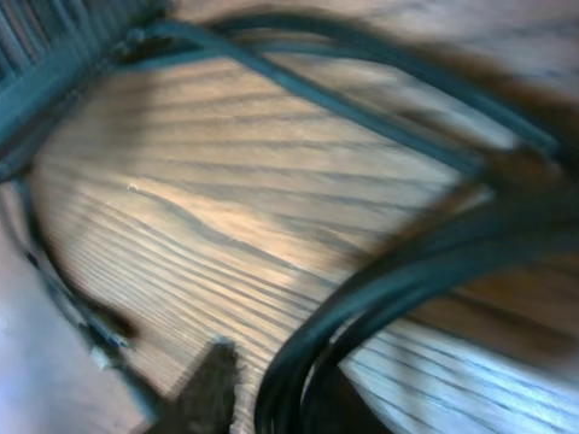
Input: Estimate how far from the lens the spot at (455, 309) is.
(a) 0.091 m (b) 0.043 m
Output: (a) 0.091 m
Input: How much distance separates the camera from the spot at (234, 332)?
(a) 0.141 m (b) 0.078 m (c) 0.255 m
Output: (a) 0.141 m
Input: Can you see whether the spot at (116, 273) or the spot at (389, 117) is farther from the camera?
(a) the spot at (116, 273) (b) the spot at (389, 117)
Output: (a) the spot at (116, 273)
